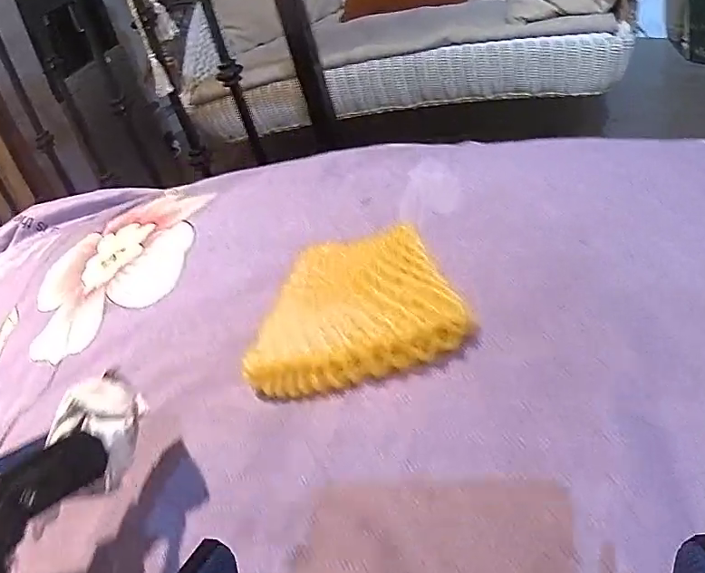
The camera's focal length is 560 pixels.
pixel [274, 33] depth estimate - 5.1 ft
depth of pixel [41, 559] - 0.7 ft
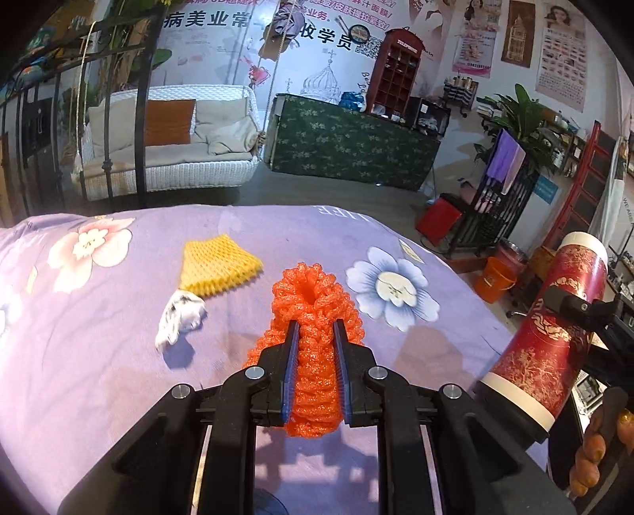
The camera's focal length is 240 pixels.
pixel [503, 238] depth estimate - 5.8 ft
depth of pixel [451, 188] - 8.0 ft
